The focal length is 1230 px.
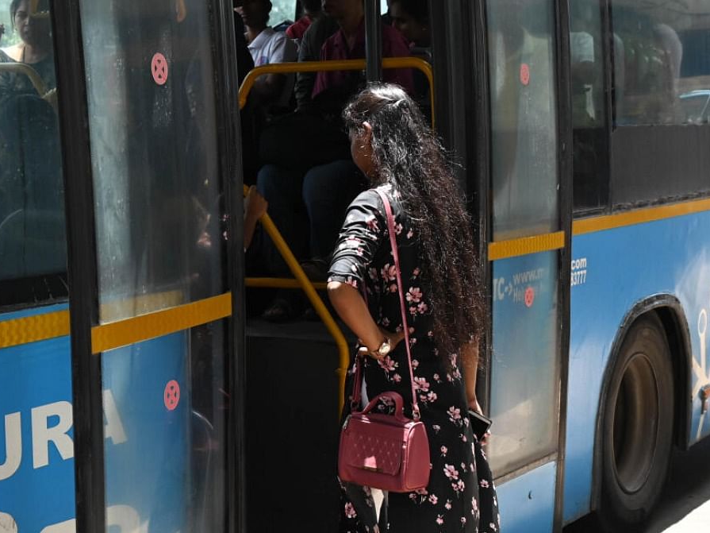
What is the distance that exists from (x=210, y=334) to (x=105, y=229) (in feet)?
1.62

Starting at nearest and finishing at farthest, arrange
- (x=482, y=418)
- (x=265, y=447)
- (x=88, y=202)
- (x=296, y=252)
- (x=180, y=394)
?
(x=88, y=202), (x=180, y=394), (x=482, y=418), (x=265, y=447), (x=296, y=252)

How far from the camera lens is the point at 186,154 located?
3.04 meters

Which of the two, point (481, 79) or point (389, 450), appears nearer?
point (389, 450)

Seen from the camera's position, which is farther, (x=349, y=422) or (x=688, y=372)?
(x=688, y=372)

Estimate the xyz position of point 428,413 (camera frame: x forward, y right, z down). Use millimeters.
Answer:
(3494, 210, 418)

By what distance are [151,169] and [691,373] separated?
12.4 ft

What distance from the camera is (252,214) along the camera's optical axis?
360 cm

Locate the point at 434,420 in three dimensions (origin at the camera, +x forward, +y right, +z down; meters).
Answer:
(3.49, 0.23, 0.44)

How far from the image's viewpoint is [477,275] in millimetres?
3616

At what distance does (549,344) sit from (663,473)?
166 cm

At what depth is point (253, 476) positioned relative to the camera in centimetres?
460

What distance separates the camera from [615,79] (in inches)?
203

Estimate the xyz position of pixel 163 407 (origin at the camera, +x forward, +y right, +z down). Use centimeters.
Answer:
(300, -46, 34)

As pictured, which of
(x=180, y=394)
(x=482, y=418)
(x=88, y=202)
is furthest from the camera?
(x=482, y=418)

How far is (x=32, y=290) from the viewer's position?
9.01 ft

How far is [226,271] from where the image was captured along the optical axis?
125 inches

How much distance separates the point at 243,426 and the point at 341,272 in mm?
484

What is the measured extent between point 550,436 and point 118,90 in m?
2.59

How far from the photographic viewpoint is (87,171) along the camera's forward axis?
8.33ft

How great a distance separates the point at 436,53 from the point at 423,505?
1510 millimetres

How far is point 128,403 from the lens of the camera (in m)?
2.86

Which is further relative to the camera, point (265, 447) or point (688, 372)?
point (688, 372)
